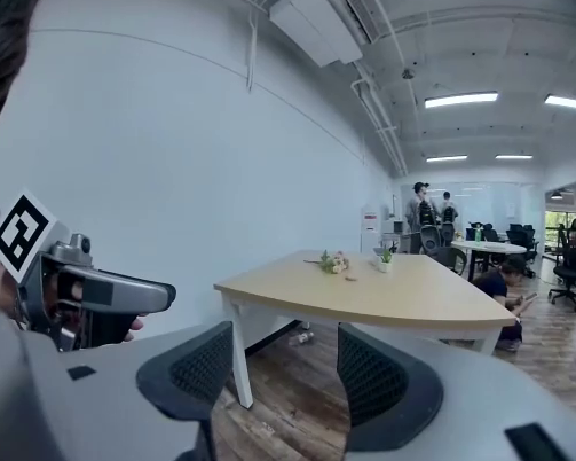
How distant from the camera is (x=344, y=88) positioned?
2.530 m

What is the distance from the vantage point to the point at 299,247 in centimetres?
157.7

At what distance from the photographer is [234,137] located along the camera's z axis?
3.510 ft

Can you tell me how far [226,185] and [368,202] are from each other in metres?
3.126

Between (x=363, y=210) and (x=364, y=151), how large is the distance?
53.59 inches

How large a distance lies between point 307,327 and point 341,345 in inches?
66.52

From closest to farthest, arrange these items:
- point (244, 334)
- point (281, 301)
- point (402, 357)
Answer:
point (402, 357) → point (281, 301) → point (244, 334)

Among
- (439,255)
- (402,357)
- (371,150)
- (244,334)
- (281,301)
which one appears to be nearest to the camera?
(402,357)

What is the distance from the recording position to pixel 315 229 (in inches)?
71.14

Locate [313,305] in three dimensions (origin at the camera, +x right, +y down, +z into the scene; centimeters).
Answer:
(7.5, 22.1, 48.0)

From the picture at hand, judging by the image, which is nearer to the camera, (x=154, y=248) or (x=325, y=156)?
(x=154, y=248)

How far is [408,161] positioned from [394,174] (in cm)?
62.9

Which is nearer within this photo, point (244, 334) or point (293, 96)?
point (244, 334)

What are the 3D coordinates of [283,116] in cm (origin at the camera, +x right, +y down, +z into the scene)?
(-3.8, -105.7, 144.7)

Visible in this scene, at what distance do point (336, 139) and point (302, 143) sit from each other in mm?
917

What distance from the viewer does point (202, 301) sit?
2.917 feet

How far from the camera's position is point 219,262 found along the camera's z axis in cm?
98.5

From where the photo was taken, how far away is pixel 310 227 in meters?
1.734

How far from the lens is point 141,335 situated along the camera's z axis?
609mm

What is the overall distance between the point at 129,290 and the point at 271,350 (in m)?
1.447

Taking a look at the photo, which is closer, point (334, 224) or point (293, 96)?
point (293, 96)

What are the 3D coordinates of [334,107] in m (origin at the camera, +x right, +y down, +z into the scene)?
(0.737, -1.931, 2.356)

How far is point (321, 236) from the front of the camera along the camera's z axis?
6.224 ft
